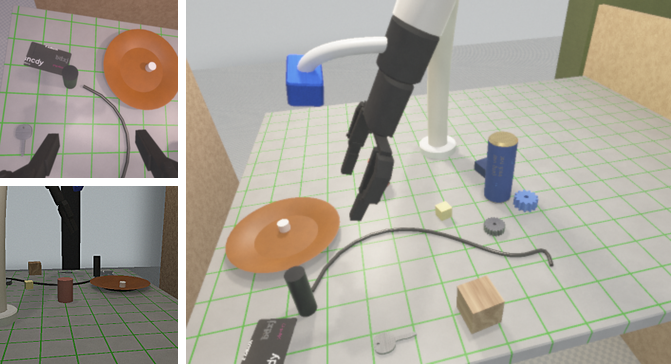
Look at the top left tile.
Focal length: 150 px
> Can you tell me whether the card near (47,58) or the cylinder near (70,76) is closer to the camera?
the cylinder
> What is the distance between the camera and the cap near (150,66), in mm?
323 mm
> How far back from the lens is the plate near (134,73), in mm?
332 mm
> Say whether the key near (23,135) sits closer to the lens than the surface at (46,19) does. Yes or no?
yes
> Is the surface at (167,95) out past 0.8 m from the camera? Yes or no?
no
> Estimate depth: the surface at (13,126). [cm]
28.7 cm
